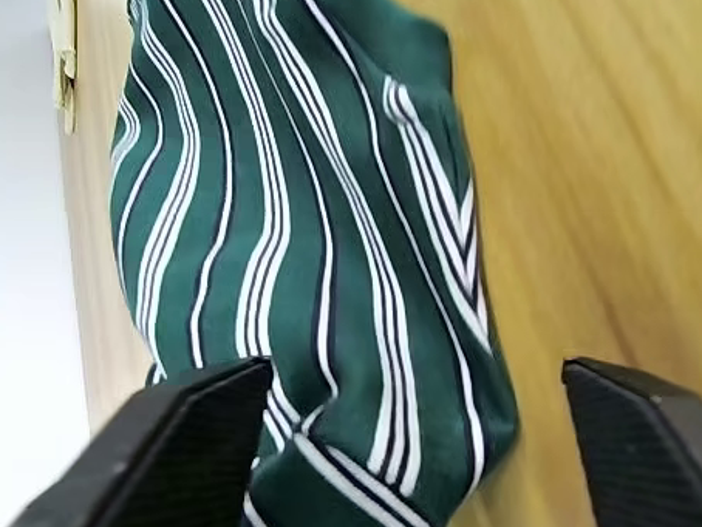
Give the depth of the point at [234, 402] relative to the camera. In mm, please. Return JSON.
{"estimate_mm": 83}

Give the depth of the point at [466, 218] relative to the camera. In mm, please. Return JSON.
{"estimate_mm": 127}

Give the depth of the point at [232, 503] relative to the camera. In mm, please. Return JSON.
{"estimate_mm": 81}

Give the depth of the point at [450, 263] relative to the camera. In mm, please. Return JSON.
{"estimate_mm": 125}

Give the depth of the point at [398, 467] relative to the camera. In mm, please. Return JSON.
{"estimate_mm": 102}

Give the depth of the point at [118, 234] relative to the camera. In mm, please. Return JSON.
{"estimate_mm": 256}

